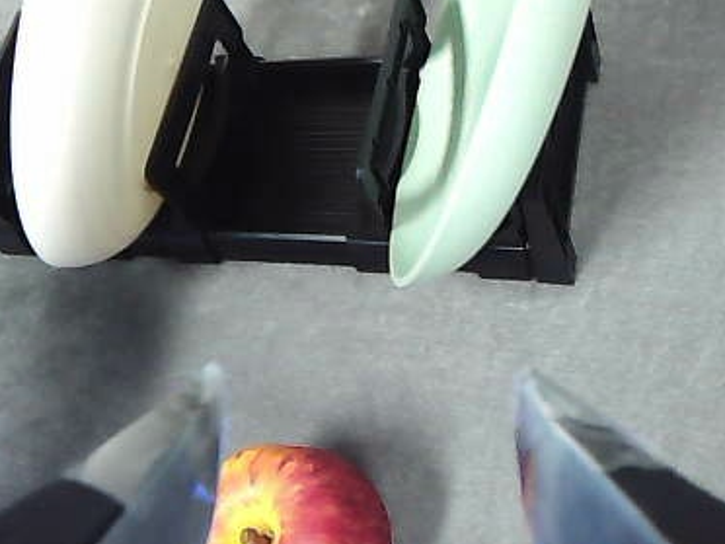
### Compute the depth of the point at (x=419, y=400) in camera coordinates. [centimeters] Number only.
37.8

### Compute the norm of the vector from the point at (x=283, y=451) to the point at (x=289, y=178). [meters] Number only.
0.168

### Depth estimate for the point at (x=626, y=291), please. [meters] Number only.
0.366

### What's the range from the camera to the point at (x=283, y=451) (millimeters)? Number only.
325

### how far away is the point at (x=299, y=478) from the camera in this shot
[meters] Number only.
0.316

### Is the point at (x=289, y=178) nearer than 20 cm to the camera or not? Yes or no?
no

